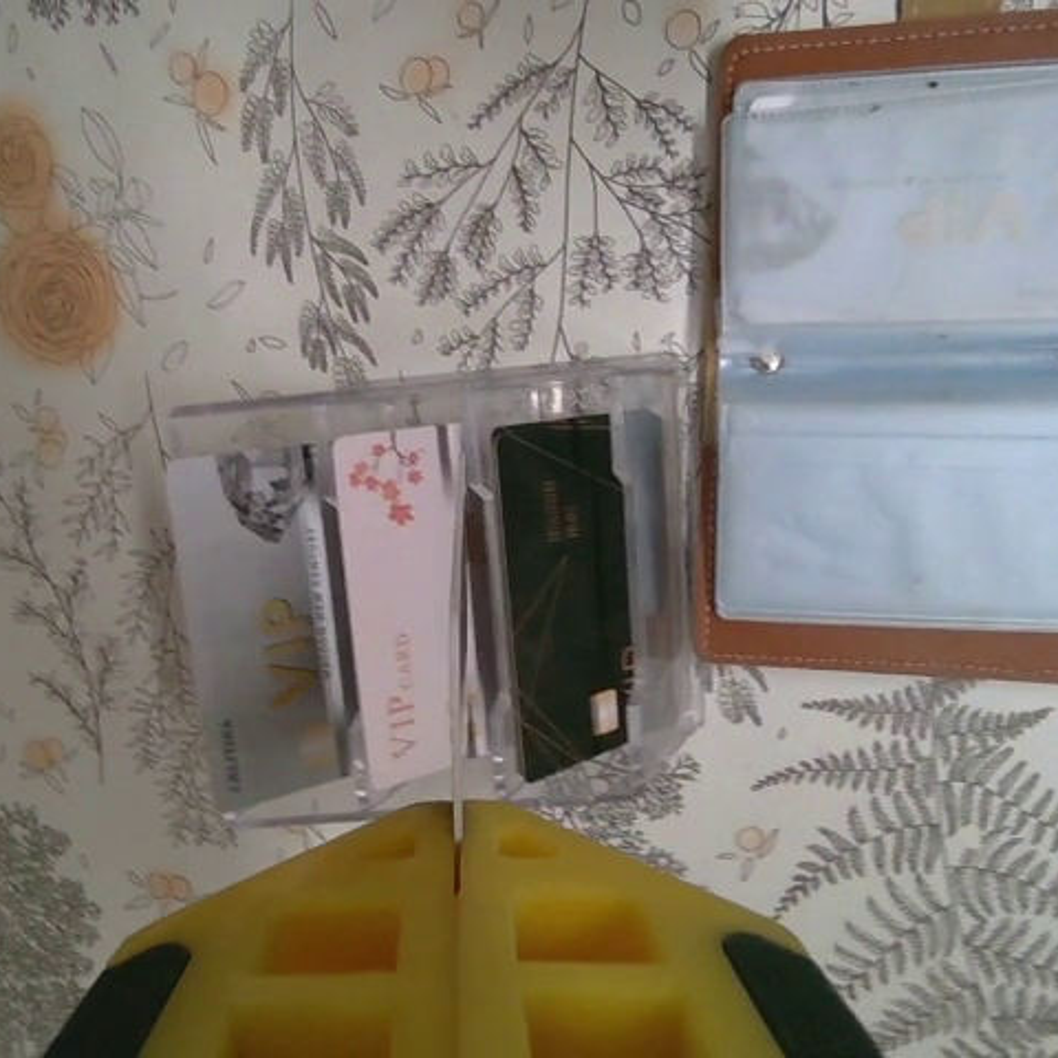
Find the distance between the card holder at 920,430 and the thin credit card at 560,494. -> A string stretched from the card holder at 920,430 to the thin credit card at 560,494 would measure 8.9 cm.
